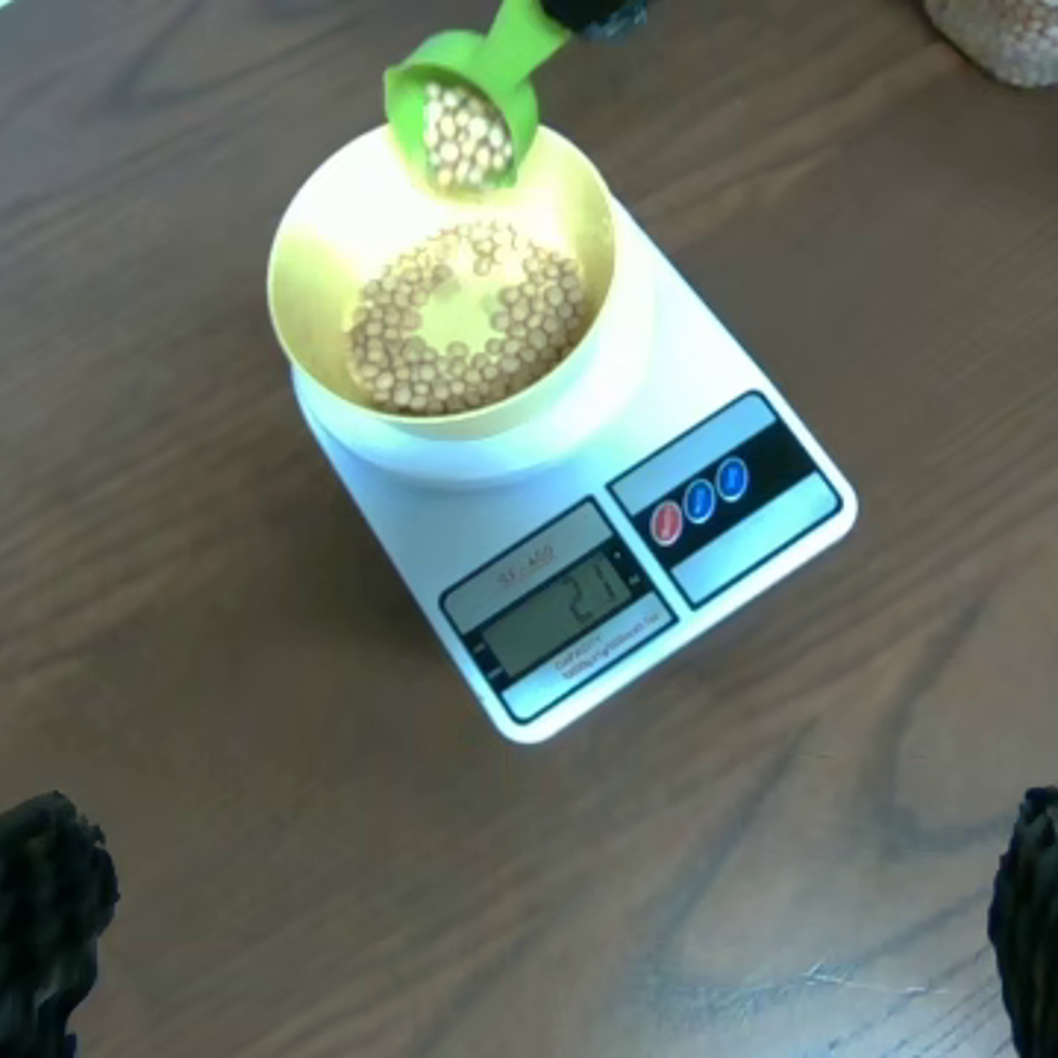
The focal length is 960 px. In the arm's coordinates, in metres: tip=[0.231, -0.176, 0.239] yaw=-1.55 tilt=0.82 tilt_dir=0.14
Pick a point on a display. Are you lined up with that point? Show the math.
Display: at (589, 589)
Where the gripper would land if it went straight down: (641, 881)
Offset right in the image ≈ -0.016 m
Offset up in the image ≈ 0.098 m
Image right, in the arm's axes = (cos(yaw), sin(yaw)) = (cos(-1.55), sin(-1.55)) = (0.021, -1.000)
Image up, in the arm's axes = (-sin(yaw), cos(yaw)) = (1.000, 0.021)
Move = offset right · image right + offset up · image up = -0.016 · (0.021, -1.000) + 0.098 · (1.000, 0.021) = (0.098, 0.018) m
New position = tip + move = (0.231, -0.176) + (0.098, 0.018) = (0.329, -0.158) m
Distance to move = √(0.098² + 0.018²) = 0.100 m
Lined up (within 0.02 m)? 0.100 ≥ 0.02, so no
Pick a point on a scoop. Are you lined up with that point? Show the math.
Scoop: at (489, 60)
Where the gripper would land if it went straight down: (641, 881)
Offset right in the image ≈ -0.032 m
Offset up in the image ≈ 0.210 m
Image right, in the arm's axes = (cos(yaw), sin(yaw)) = (cos(-1.55), sin(-1.55)) = (0.021, -1.000)
Image up, in the arm's axes = (-sin(yaw), cos(yaw)) = (1.000, 0.021)
Move = offset right · image right + offset up · image up = -0.032 · (0.021, -1.000) + 0.210 · (1.000, 0.021) = (0.209, 0.036) m
New position = tip + move = (0.231, -0.176) + (0.209, 0.036) = (0.440, -0.140) m
Distance to move = √(0.209² + 0.036²) = 0.212 m
Lined up (within 0.02 m)? 0.212 ≥ 0.02, so no
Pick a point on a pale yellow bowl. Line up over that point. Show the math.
Pale yellow bowl: at (365, 216)
Where the gripper would land if it went straight down: (641, 881)
Offset right in the image ≈ -0.094 m
Offset up in the image ≈ 0.228 m
Image right, in the arm's axes = (cos(yaw), sin(yaw)) = (cos(-1.55), sin(-1.55)) = (0.021, -1.000)
Image up, in the arm's axes = (-sin(yaw), cos(yaw)) = (1.000, 0.021)
Move = offset right · image right + offset up · image up = -0.094 · (0.021, -1.000) + 0.228 · (1.000, 0.021) = (0.226, 0.099) m
New position = tip + move = (0.231, -0.176) + (0.226, 0.099) = (0.457, -0.077) m
Distance to move = √(0.226² + 0.099²) = 0.247 m
Already lined up (within 0.02 m)? 0.247 ≥ 0.02, so no
